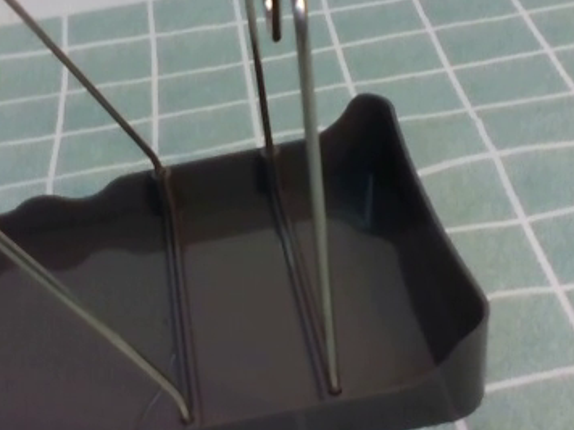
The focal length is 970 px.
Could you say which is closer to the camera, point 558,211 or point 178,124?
point 558,211

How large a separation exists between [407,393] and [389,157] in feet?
0.41

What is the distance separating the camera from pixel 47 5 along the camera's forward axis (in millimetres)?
586

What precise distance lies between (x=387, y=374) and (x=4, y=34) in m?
0.34

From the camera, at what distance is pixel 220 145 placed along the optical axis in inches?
18.73

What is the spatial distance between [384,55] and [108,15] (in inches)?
6.81

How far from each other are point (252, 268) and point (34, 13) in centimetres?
27.0

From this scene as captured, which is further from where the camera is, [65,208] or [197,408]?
[65,208]

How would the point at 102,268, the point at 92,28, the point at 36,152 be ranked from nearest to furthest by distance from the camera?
the point at 102,268, the point at 36,152, the point at 92,28

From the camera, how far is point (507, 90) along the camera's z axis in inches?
19.30

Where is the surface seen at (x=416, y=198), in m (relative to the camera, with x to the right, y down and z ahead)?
(0.051, -0.006, 0.388)

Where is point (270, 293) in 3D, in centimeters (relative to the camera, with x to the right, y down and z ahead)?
(-0.7, 3.2, 39.1)

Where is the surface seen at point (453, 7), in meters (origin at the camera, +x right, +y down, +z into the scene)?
(0.094, -0.117, 0.556)

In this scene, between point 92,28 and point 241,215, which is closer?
point 241,215

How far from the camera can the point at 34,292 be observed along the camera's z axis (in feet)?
1.32

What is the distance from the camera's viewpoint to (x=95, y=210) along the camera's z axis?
424 mm

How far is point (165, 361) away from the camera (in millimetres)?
368

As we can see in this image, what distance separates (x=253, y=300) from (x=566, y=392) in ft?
0.40

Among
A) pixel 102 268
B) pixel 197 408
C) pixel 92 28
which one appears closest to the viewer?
pixel 197 408

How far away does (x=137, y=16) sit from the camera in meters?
0.58

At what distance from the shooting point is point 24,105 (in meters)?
0.52

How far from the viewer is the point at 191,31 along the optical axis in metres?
0.56

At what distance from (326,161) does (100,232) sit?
0.341 ft
